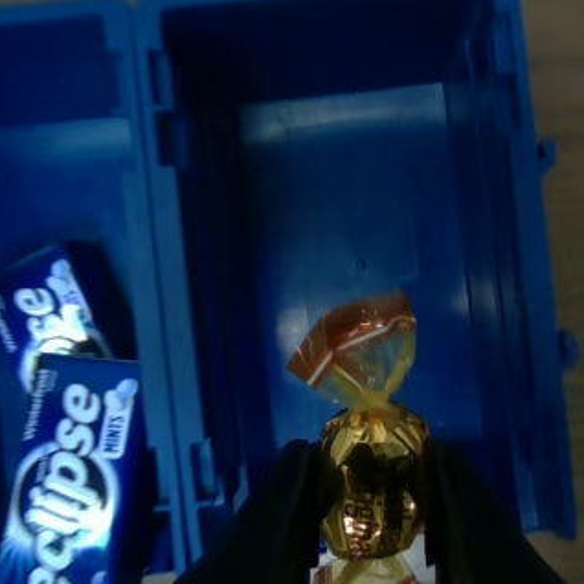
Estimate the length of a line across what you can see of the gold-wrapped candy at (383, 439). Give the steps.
True size ~ 1.6 cm
Opposite edges: (321, 447), (428, 434)
Apparent size = sqrt((428 - 321)**2 + (447 - 434)**2) = 108 px
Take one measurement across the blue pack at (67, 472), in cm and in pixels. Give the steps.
True size ~ 3.7 cm
Opposite edges: (20, 463), (148, 489)
Apparent size = sqrt((148 - 20)**2 + (489 - 463)**2) = 131 px
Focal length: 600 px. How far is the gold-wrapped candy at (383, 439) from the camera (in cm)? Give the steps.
Distance from the camera = focal length * true size / apparent size = 600 * 1.6 / 108 = 8.9 cm
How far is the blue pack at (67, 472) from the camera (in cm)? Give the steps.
Distance from the camera = focal length * true size / apparent size = 600 * 3.7 / 131 = 16.9 cm
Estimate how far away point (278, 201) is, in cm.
22.8
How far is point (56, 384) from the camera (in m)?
0.178
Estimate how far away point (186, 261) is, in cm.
15.2
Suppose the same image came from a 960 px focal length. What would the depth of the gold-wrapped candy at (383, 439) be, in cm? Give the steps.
Distance from the camera = focal length * true size / apparent size = 960 * 1.6 / 108 = 14.2 cm
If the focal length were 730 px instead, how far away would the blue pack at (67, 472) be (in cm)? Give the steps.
Distance from the camera = focal length * true size / apparent size = 730 * 3.7 / 131 = 20.6 cm
